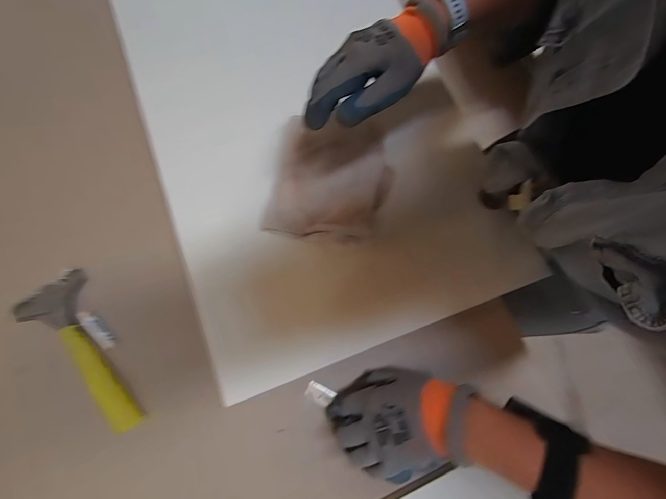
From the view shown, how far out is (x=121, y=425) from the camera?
1.217 feet

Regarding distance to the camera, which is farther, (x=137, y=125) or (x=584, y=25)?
(x=137, y=125)

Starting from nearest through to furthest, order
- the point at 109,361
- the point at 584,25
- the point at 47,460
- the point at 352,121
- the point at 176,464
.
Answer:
1. the point at 584,25
2. the point at 352,121
3. the point at 109,361
4. the point at 47,460
5. the point at 176,464

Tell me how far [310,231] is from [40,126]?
5.795ft

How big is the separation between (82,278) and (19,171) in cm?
169.7

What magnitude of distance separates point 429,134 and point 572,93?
244 millimetres

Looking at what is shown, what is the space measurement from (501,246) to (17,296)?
8.056ft

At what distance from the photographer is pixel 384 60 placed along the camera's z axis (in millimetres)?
309

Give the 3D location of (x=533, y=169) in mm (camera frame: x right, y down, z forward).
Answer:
(197, -78, 325)

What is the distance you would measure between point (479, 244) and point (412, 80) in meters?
0.23

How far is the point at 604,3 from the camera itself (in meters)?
0.21

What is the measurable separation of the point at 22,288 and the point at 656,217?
257.3 centimetres

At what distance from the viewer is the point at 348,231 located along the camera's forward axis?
41.0cm

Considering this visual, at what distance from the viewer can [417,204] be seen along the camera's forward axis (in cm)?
45.3

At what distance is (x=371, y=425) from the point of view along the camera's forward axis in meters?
0.32

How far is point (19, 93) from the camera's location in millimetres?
1349

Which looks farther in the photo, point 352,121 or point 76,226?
point 76,226

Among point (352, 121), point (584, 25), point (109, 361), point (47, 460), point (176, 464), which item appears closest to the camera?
point (584, 25)

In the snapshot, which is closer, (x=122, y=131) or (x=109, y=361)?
(x=109, y=361)

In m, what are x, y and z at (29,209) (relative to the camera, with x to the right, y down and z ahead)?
(-1.569, -0.205, 1.715)

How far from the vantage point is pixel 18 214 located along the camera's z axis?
1692 mm

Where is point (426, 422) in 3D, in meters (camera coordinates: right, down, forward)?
(0.085, 0.157, 0.302)

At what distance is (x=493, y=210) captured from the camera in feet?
1.46
